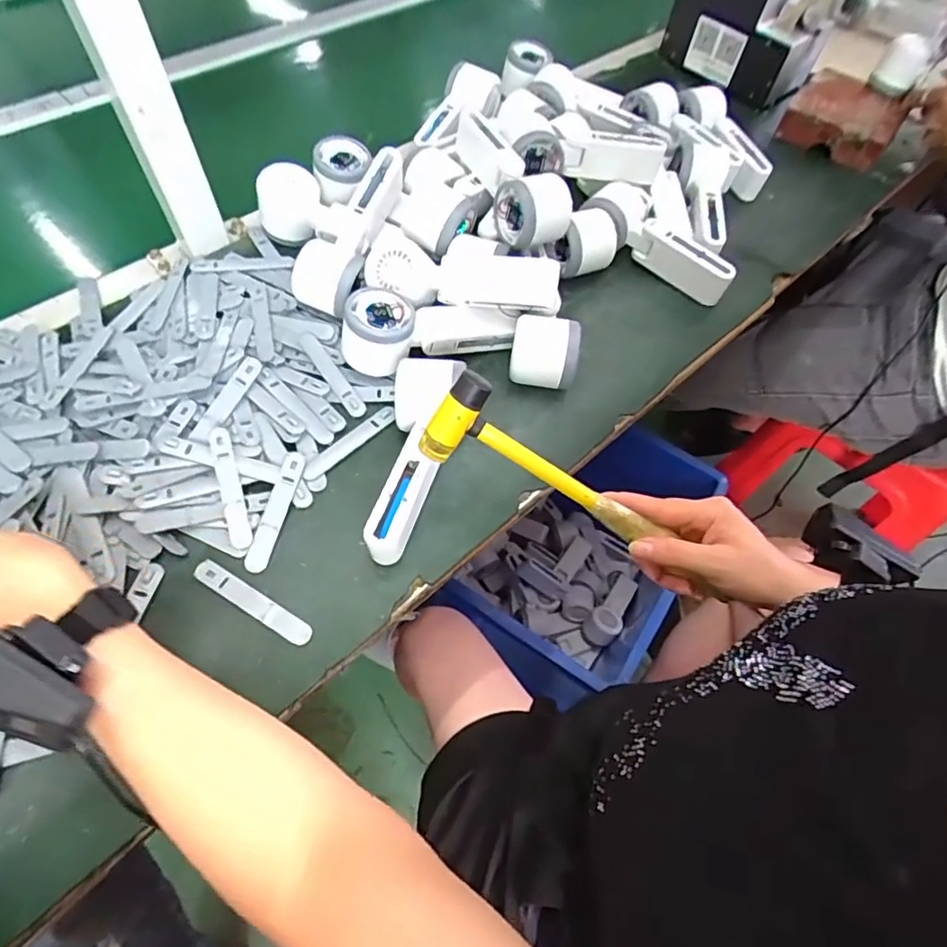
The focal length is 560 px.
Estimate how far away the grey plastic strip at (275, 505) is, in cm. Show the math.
Endpoints: (299, 452), (251, 573)
Real size: about 9.7 cm
Size in the image = sqrt((299 - 251)^2 + (573 - 452)^2) = 130 px
Distance = focal length * real size / size in the image = 560 * 9.7 / 130 = 41.8 cm
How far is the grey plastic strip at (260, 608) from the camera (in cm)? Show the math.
Endpoints: (197, 566), (310, 641)
Real size: about 9.3 cm
Size in the image = sqrt((310 - 197)^2 + (641 - 566)^2) = 136 px
Distance = focal length * real size / size in the image = 560 * 9.3 / 136 = 38.3 cm
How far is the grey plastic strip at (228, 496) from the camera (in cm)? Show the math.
Endpoints: (216, 427), (244, 551)
Real size: about 9.5 cm
Size in the image = sqrt((244 - 216)^2 + (551 - 427)^2) = 127 px
Distance = focal length * real size / size in the image = 560 * 9.5 / 127 = 41.9 cm
